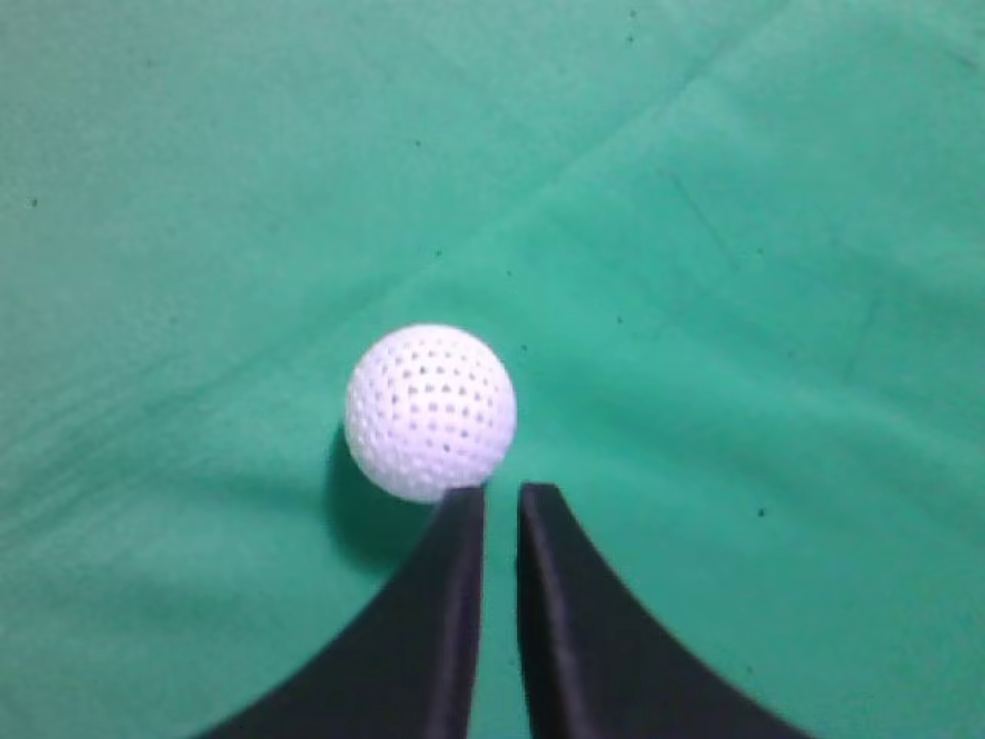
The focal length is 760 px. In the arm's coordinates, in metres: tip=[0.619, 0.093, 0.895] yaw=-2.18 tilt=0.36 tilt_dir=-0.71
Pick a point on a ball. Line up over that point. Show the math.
Ball: pixel (428, 396)
Where the gripper would land: (490, 459)
Gap right in the picture ≈ -0.014 m
Gap up in the picture ≈ 0.021 m
Picture right, in the arm's axes = (cos(yaw), sin(yaw)) = (cos(-2.18), sin(-2.18)) = (-0.572, -0.820)
Picture up, in the arm's axes = (-sin(yaw), cos(yaw)) = (0.820, -0.572)
Move = gap right × picture right + gap up × picture up = -0.014 × (-0.572, -0.820) + 0.021 × (0.820, -0.572) = (0.025, -0.001) m
New position = tip + move = (0.619, 0.093) + (0.025, -0.001) = (0.644, 0.092) m
Distance to move = √(0.025² + (-0.001)²) = 0.025 m
Lined up before the move (within 0.02 m)? 0.025 ≥ 0.02, so no
